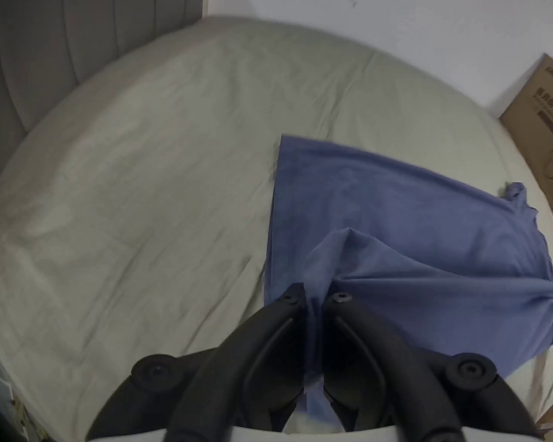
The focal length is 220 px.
How far away does the spot at [493, 178] sit from the point where this was shot, in m? Number only. Answer: 0.299
How far away does the spot at [183, 339] sit from the point where this was shot, in m? Number only. Answer: 0.146
How far away does the spot at [464, 221] sit from the point where this was shot, in m? Number only. Answer: 0.220
How far away does the spot at [144, 240] sit from the point where this was shot, in m? Number only. Answer: 0.178
How far away does the spot at [450, 341] sit from the point where this was shot, in m? Number only. Answer: 0.141
How far away does the spot at [476, 242] sit from the point where this was shot, in m? Number only. Answer: 0.201
How far is the spot at [474, 83] from where the picture was taken, in m? Number only. Answer: 0.538
What is the direct line distance between the spot at [183, 339] and the spot at [464, 221], in m? Number only. Answer: 0.348
